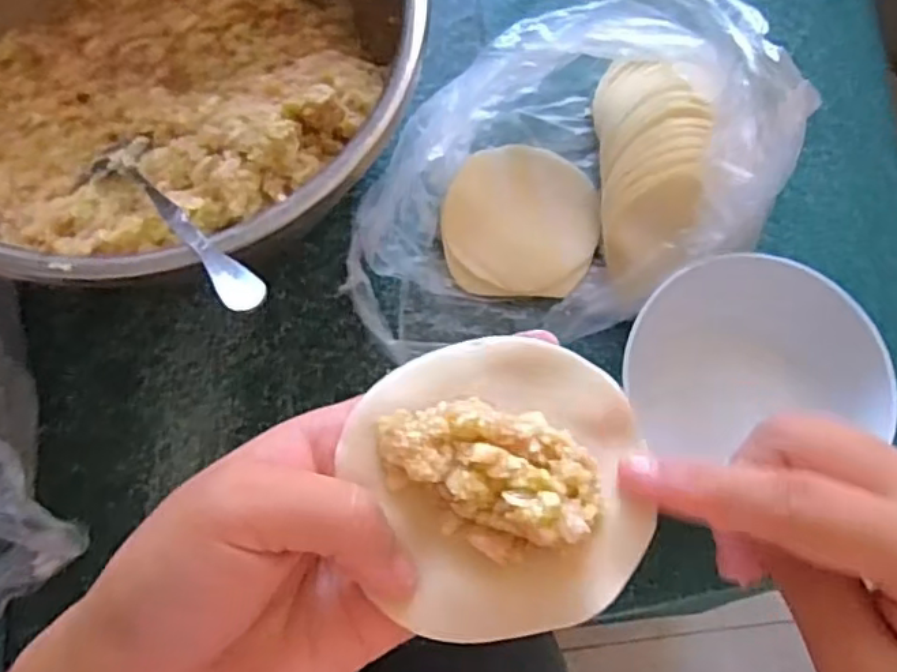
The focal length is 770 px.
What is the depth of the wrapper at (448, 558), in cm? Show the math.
Edges: (335, 452), (635, 452)
True size ≈ 7.9 cm
Size in the image = 635 − 335 = 300 px
Distance = focal length × true size ÷ size in the image = 770 × 7.9 ÷ 300 = 20.3 cm
